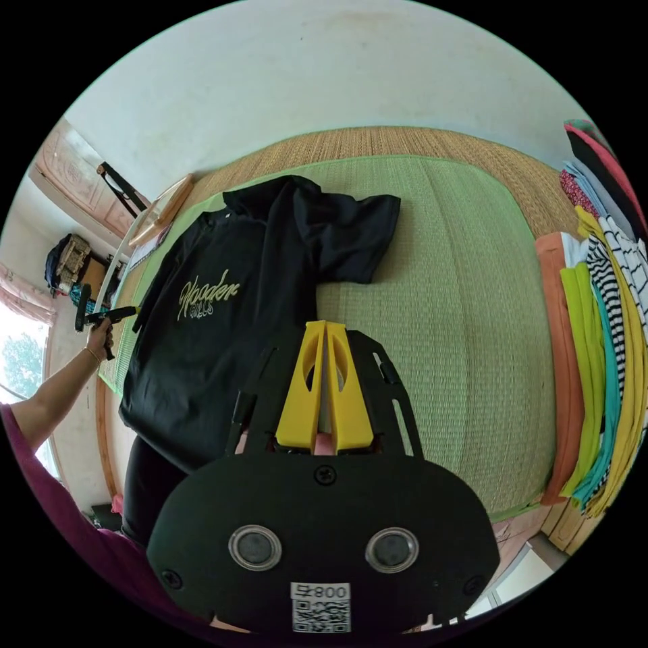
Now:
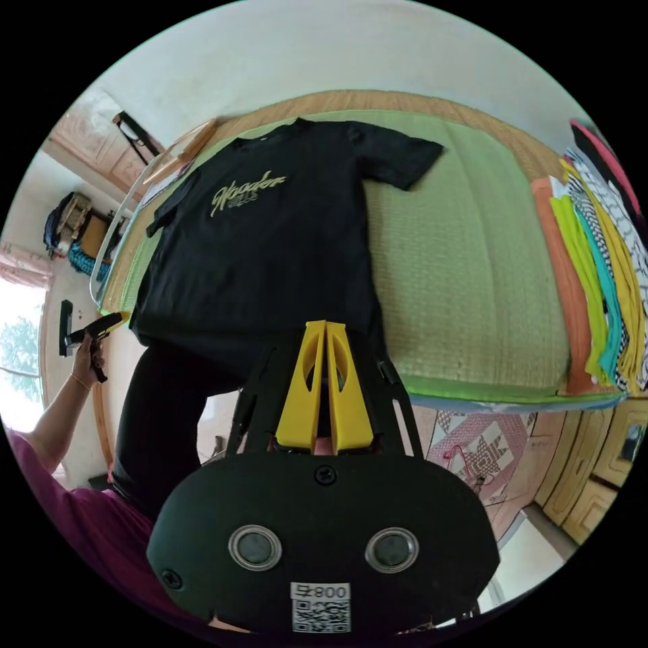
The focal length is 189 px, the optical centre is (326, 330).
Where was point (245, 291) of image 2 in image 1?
[208, 423]
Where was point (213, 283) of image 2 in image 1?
[183, 404]
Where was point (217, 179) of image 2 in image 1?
[184, 269]
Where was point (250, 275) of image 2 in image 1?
[210, 408]
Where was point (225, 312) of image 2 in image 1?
[195, 437]
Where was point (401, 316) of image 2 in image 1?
hidden
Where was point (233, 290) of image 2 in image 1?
[199, 418]
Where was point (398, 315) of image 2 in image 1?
hidden
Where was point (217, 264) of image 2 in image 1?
[184, 384]
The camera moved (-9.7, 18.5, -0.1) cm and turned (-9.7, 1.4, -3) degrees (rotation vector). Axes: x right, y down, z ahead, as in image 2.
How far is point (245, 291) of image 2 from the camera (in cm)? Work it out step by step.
Match in image 1: (208, 423)
Lens distortion: too large to triangulate
Estimated depth ≈ 32.1 cm
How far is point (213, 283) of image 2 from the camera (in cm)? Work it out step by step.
Match in image 1: (183, 404)
Lens distortion: too large to triangulate
Estimated depth ≈ 34.4 cm
